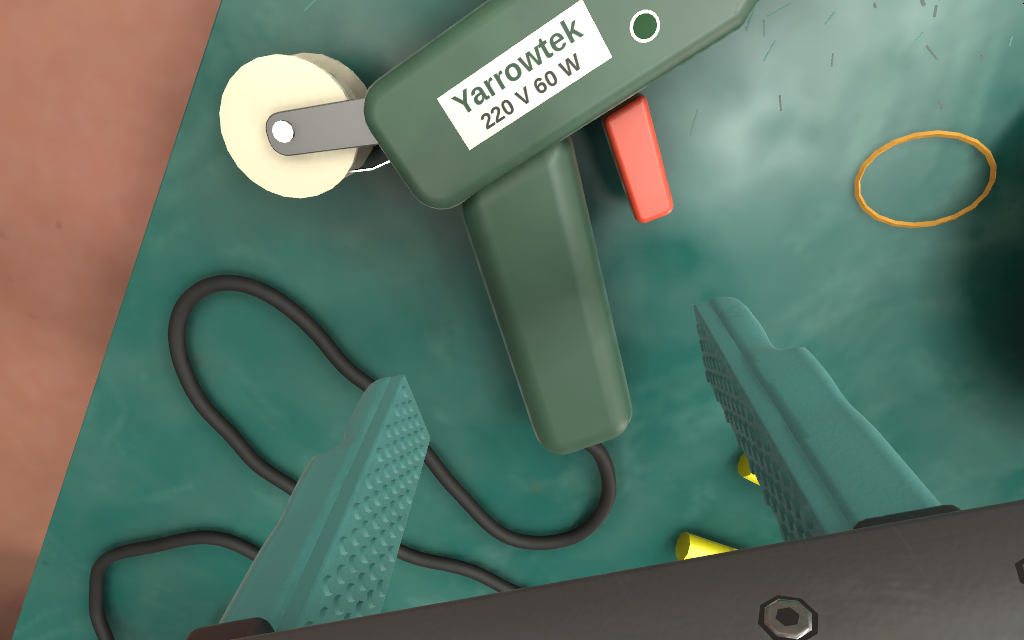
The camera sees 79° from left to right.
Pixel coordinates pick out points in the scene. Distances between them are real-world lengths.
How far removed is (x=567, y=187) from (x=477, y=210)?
2.7 centimetres

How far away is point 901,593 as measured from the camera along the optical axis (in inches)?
2.05

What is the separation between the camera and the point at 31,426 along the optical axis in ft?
3.916

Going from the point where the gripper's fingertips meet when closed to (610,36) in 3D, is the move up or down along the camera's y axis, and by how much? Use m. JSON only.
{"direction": "up", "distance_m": 0.087}

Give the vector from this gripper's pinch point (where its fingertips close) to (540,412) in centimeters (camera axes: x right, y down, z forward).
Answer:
(-0.1, 1.8, 5.9)

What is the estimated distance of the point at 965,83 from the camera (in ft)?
0.637

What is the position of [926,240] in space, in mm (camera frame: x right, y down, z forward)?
(144, -28, 215)

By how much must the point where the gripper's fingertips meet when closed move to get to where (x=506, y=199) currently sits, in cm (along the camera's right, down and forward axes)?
(-1.2, -4.8, 2.8)

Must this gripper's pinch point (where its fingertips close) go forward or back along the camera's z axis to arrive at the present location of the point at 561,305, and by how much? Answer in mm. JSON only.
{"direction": "forward", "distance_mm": 41}

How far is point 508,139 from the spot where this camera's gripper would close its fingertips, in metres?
0.067

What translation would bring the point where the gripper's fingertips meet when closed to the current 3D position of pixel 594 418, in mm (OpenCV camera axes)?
(18, 20, 58)

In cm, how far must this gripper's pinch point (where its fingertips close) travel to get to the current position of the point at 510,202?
5.6

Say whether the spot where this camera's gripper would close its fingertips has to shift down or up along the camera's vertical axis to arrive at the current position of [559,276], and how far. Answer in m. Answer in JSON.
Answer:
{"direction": "up", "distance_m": 0.027}

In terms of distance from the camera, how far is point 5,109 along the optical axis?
949 mm

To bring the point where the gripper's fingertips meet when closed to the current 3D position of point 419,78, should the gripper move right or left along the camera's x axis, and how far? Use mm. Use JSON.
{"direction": "left", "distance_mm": 35}

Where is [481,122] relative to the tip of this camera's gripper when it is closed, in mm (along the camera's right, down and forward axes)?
(-19, -68, 18)

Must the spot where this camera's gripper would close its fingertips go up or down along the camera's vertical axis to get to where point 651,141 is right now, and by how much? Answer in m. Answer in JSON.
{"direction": "up", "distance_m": 0.066}

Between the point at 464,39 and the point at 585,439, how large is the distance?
0.131 metres

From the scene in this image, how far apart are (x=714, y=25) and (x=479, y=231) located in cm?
8.3

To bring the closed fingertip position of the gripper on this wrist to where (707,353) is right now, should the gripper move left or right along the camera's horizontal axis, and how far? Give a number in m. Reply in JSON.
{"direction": "right", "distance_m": 0.033}
